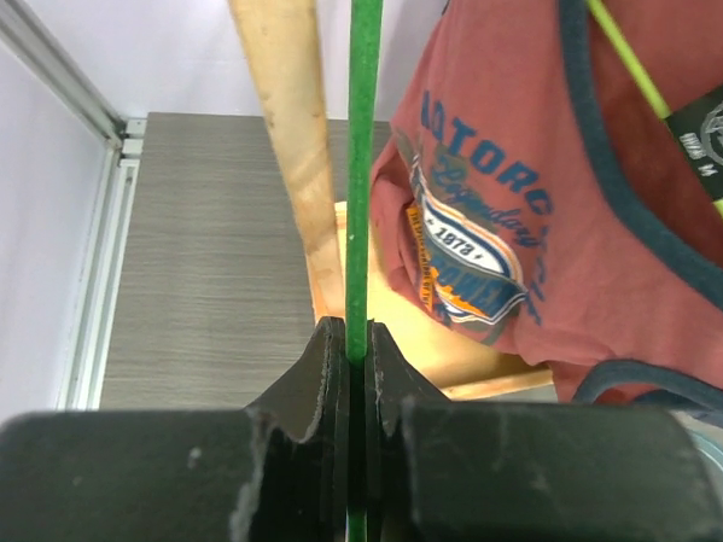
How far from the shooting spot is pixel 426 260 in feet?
1.458

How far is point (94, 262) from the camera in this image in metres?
0.586

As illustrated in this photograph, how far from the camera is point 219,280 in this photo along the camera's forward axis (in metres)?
0.559

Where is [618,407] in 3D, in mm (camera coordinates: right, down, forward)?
(19, 10, 34)

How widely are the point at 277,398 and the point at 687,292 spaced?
0.214 m

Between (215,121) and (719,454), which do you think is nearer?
(719,454)

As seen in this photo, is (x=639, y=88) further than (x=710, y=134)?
Yes

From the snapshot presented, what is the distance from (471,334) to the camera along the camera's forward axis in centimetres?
44.4

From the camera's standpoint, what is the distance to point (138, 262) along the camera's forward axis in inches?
22.14

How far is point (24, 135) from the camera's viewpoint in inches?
19.23

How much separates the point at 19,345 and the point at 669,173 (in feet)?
1.923

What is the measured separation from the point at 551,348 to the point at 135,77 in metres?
0.532

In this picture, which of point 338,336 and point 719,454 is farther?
point 719,454

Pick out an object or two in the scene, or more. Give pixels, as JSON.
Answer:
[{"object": "thin green plastic hanger", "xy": [362, 159]}, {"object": "wooden clothes rack", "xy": [295, 159]}]

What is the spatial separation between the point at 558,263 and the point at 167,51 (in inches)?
18.01

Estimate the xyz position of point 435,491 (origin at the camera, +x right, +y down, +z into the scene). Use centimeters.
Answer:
(0.5, 1.5, 3.2)

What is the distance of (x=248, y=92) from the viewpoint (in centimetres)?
57.1

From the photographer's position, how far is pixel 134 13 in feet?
1.503
